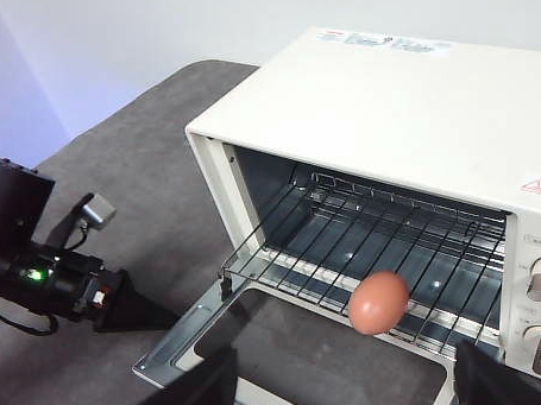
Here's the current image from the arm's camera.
Operator: Width of the egg greater than 2.4 cm?
Robot: yes
Operator: between the egg and the rack which is further from camera
Robot: rack
